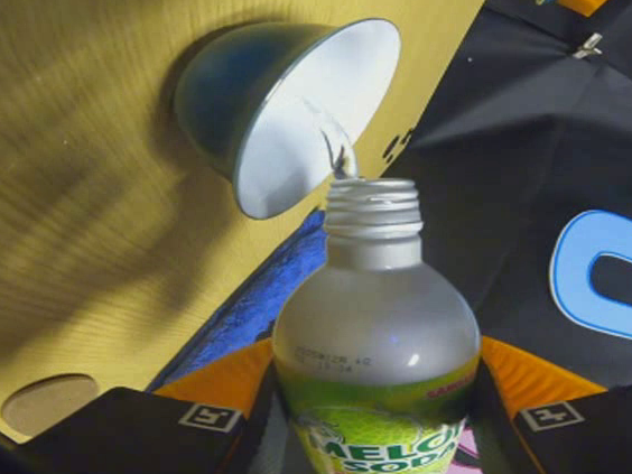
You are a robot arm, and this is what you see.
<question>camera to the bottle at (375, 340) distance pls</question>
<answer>8.6 centimetres.</answer>
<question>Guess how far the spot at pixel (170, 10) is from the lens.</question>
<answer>7.4 centimetres.</answer>
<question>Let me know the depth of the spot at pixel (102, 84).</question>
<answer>7.6 centimetres.</answer>
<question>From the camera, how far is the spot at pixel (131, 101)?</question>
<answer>9.0 centimetres.</answer>
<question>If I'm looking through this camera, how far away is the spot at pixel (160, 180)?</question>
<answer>13.2 centimetres.</answer>
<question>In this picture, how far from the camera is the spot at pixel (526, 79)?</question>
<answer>50.8 centimetres.</answer>
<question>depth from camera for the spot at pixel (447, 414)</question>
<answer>9.3 centimetres.</answer>
